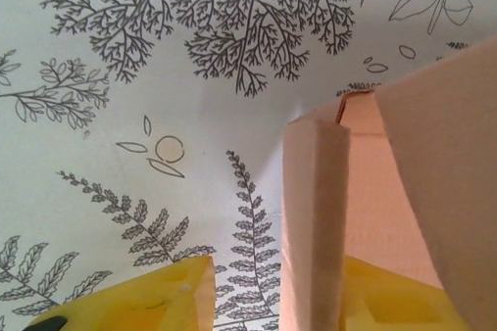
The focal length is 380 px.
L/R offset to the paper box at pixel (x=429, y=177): Right 1.1 in.
